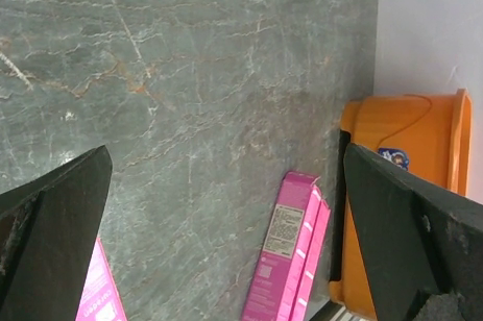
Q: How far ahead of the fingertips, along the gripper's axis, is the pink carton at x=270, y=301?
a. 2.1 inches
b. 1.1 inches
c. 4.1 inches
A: b
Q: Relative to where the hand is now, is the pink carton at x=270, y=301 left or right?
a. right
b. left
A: a
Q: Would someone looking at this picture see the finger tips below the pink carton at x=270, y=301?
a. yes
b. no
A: b
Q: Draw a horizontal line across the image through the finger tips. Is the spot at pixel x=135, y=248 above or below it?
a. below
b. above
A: a
